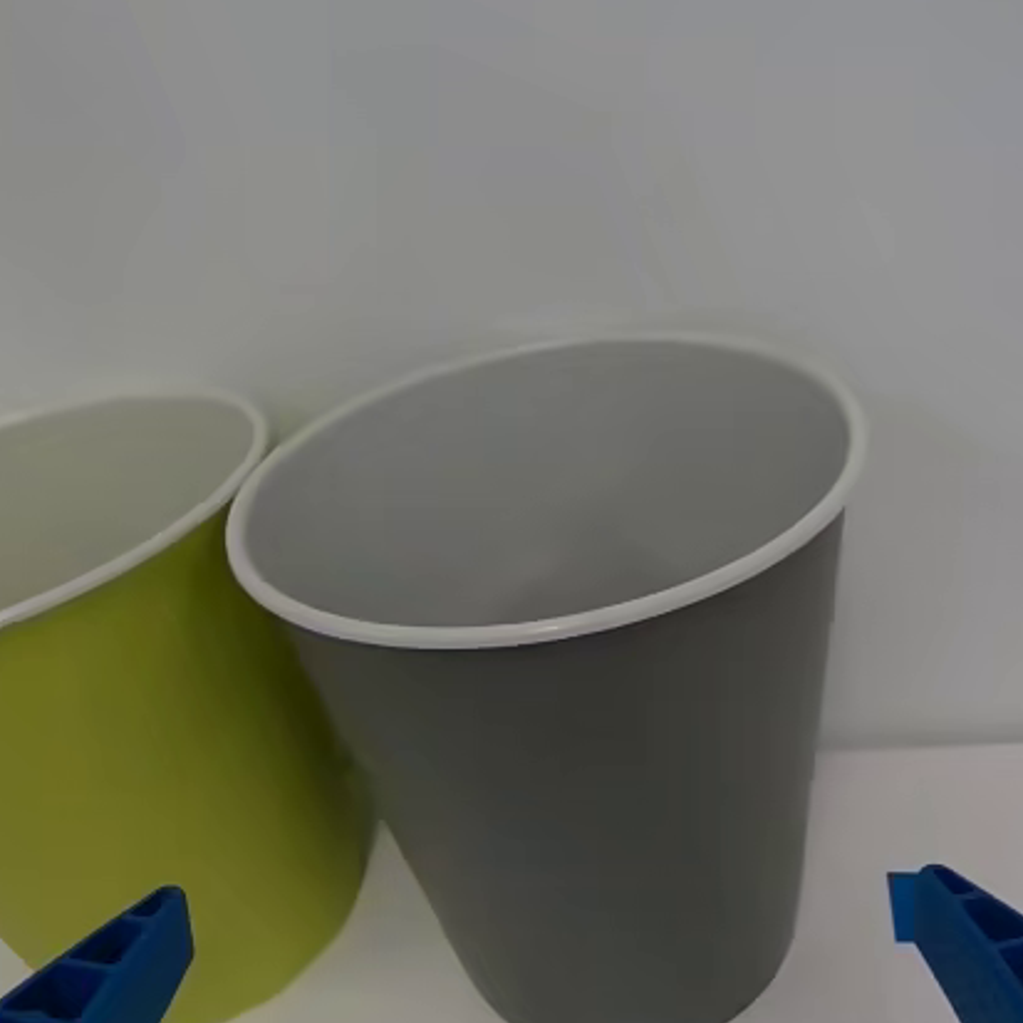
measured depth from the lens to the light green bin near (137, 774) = 340 millimeters.
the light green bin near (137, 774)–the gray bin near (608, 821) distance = 168 millimeters.
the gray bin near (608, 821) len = 263 millimeters.
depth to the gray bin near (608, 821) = 297 millimeters.
